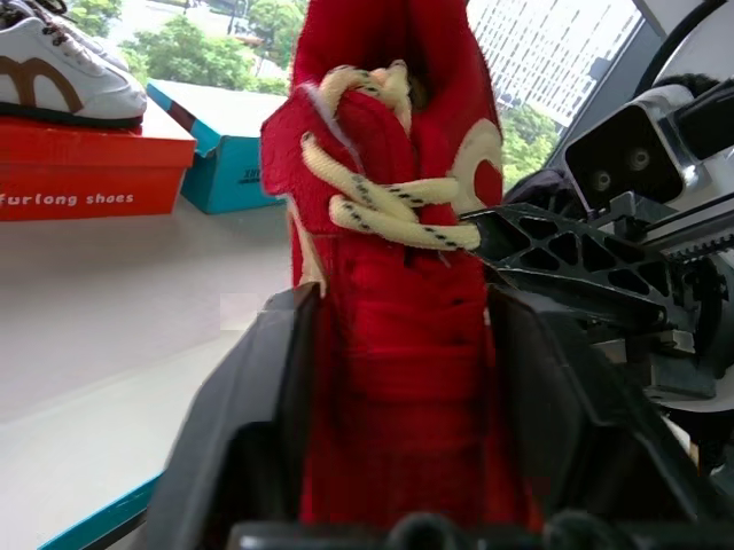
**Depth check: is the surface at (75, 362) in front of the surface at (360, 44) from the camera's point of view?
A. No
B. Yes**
A

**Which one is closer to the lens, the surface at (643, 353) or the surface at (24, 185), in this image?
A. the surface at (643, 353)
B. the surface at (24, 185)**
A

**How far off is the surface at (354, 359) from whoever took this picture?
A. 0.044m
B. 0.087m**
B

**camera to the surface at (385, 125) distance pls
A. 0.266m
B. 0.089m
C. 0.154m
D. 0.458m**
B

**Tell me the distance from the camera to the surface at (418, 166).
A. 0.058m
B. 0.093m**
B

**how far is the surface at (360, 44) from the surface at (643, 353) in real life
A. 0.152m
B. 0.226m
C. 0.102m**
C

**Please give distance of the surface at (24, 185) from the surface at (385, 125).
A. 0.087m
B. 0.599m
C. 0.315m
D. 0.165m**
C

